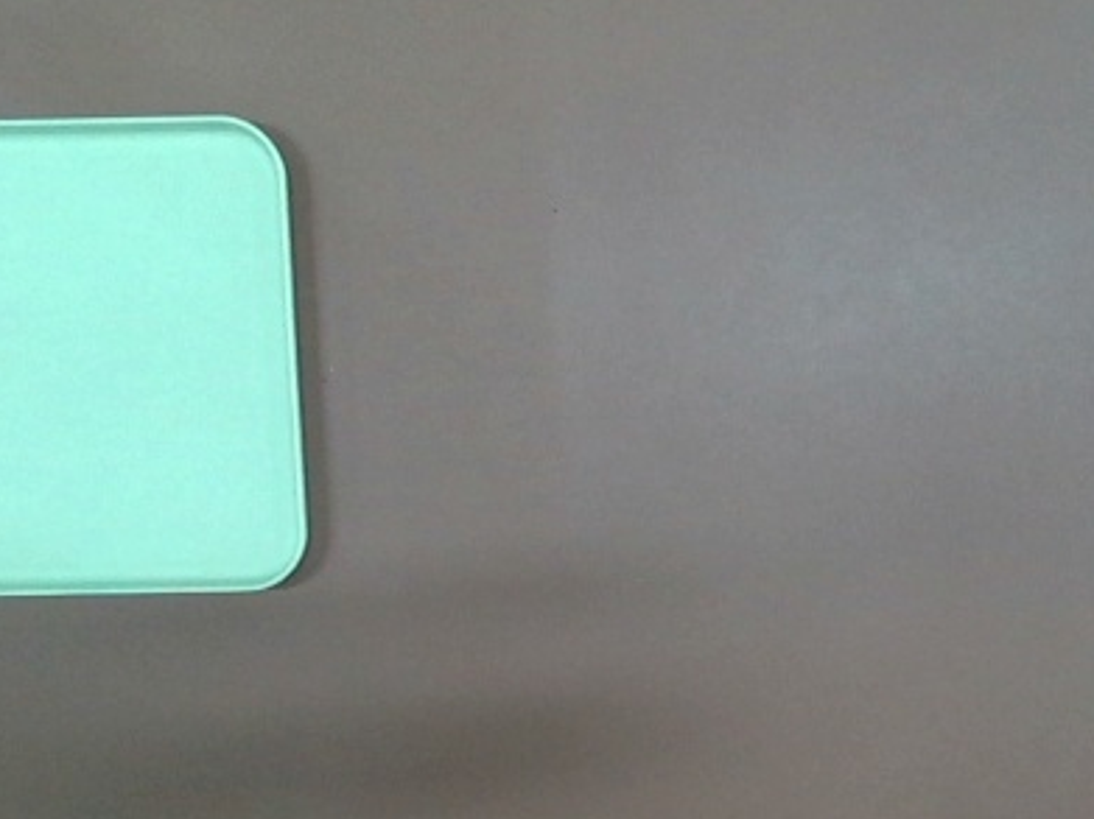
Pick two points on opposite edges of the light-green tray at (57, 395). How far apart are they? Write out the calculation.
True span ≈ 26.8 cm
Edge pixels: (47, 120), (55, 592)
Span in pixels = √((55 − 47)² + (592 − 120)²) = 472 px
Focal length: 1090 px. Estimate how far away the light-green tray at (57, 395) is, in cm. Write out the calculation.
Depth = focal length × true span / span in pixels = 1090 × 26.8 / 472 = 61.9 cm
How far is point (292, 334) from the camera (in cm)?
61.4
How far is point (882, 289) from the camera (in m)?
0.616
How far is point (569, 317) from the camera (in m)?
0.617
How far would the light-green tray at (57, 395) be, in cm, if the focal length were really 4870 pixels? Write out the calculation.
Depth = focal length × true span / span in pixels = 4870 × 26.8 / 472 = 276.5 cm
